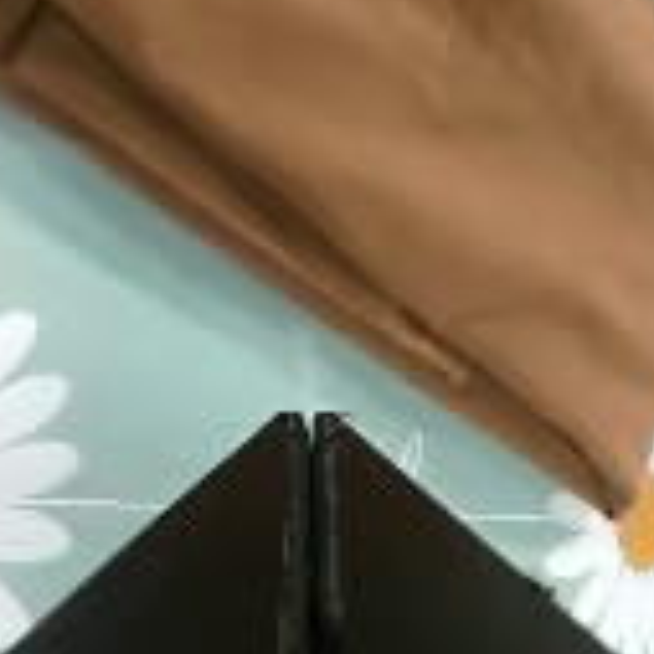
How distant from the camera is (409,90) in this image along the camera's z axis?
38.6cm

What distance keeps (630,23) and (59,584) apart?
27.2 cm

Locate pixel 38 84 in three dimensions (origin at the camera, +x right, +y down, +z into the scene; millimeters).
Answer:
(-76, -64, 322)

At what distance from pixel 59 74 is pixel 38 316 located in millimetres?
64

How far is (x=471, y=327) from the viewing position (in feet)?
1.330

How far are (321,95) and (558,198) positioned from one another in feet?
0.365

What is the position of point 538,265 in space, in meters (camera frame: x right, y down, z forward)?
(0.071, -0.021, 0.419)

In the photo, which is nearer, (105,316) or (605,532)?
(105,316)

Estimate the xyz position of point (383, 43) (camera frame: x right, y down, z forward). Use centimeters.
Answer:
(1.7, -8.7, 37.7)

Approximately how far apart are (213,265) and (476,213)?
0.093 meters

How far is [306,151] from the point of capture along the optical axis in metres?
0.360

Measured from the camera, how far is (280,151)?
35.5cm

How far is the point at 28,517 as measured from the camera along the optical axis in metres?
0.326

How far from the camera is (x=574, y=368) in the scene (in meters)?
0.437

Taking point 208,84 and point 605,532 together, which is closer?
point 208,84

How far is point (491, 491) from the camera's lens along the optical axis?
0.440 m

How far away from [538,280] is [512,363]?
0.096 ft

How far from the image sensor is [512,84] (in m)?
0.415

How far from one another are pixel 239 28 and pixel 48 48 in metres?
0.053

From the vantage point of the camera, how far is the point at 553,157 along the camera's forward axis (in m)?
0.432
